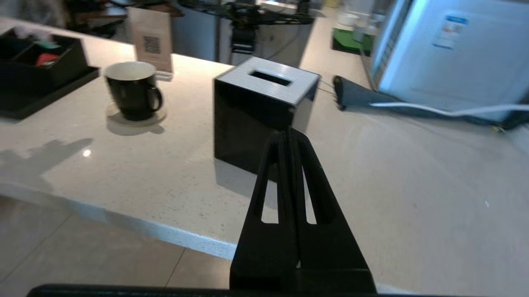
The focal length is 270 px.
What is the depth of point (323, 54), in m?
0.980
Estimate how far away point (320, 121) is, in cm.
62.5
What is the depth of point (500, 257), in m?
0.393
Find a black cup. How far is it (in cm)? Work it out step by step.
Pixel: (137, 95)
Edges: (128, 61), (141, 120)
Apparent size = √((141 - 128)² + (120 - 61)²) = 60 px
Actual size ≈ 11.8 cm
Depth = focal length · actual size / apparent size = 270 · 11.8 / 60 = 53.1 cm
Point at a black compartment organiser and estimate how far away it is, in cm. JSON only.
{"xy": [34, 85], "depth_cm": 56.8}
